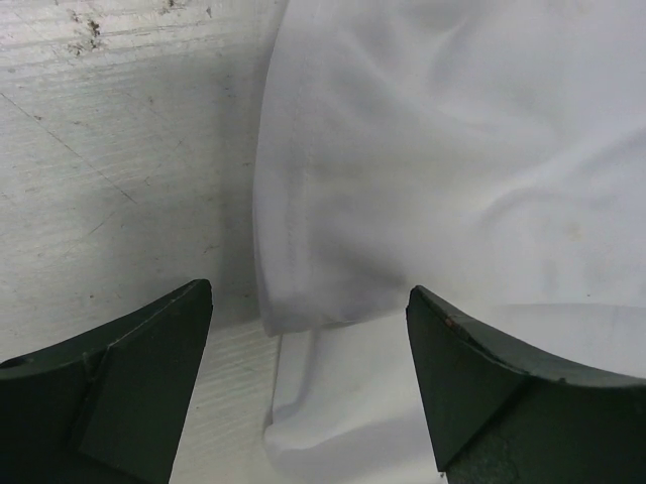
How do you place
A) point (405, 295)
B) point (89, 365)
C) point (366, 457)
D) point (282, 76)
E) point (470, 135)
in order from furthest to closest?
point (366, 457), point (405, 295), point (470, 135), point (282, 76), point (89, 365)

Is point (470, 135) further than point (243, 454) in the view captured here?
No

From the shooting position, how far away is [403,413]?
0.741 ft

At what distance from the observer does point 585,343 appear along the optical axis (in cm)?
26.3

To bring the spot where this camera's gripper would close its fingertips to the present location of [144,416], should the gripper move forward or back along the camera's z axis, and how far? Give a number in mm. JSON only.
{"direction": "back", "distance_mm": 54}

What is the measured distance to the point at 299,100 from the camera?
0.142 meters

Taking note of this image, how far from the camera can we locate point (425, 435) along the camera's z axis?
240 mm

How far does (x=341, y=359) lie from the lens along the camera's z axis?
19.4 cm

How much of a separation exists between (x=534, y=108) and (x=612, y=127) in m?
0.051

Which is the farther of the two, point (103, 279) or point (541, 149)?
point (541, 149)

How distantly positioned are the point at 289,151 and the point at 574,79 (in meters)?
0.137

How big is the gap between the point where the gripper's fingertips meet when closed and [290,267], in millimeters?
19

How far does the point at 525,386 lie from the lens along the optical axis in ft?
0.204

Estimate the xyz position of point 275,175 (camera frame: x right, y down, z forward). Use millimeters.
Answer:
(-17, -27, 149)

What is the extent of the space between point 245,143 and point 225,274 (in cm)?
5.1

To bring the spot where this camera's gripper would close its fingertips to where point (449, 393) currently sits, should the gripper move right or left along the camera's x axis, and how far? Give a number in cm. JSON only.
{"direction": "right", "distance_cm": 3.7}

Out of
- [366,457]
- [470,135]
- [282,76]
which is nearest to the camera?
[282,76]

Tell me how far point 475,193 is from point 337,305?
0.271 ft

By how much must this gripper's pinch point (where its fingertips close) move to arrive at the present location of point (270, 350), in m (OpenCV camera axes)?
(-0.018, 0.029, 0.029)

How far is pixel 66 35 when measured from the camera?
113mm

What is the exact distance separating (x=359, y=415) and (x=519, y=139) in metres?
0.161

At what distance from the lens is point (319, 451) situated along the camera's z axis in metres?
0.214

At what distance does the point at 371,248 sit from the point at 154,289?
3.56 inches

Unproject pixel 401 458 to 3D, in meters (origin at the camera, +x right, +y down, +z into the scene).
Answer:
(0.049, 0.129, 0.241)

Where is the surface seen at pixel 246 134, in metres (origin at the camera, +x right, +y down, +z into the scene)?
(-0.026, -0.040, 0.140)

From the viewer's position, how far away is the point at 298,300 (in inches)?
6.80

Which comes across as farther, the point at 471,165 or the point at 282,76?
the point at 471,165
